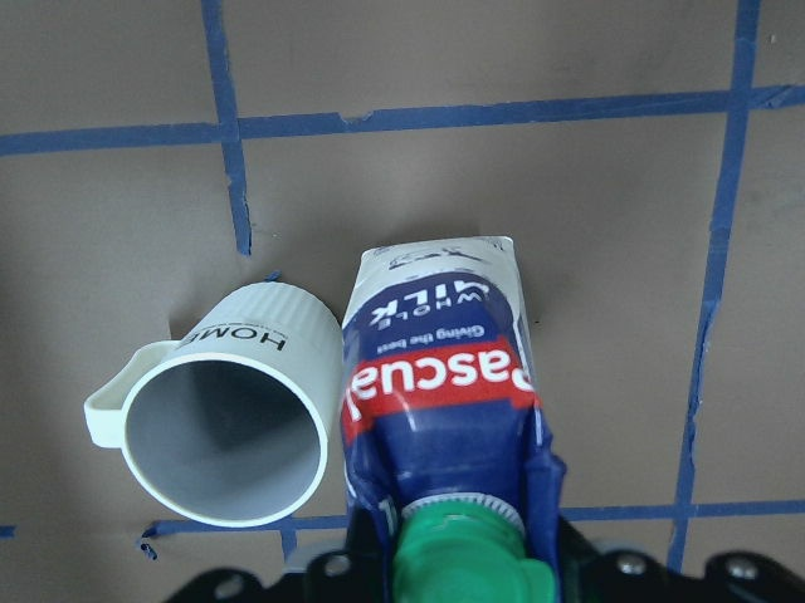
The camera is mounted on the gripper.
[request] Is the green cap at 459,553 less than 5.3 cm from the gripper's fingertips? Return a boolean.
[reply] true
